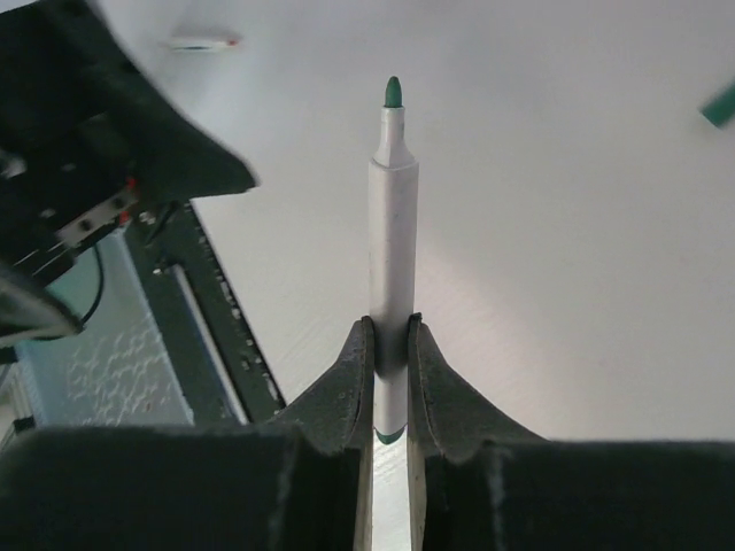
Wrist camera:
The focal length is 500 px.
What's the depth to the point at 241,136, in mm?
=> 434 mm
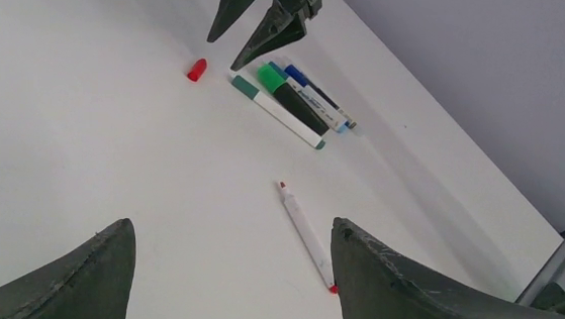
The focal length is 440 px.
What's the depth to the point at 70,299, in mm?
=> 86 mm
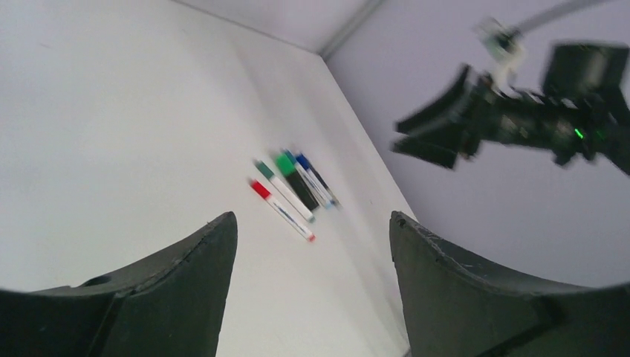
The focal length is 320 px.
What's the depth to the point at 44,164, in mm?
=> 291 mm
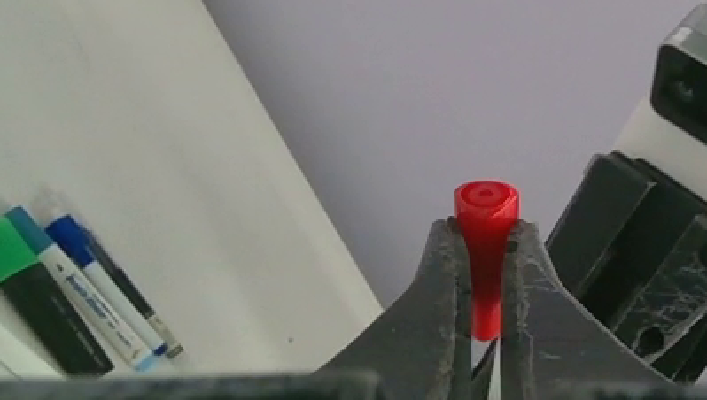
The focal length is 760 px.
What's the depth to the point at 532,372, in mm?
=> 78 mm
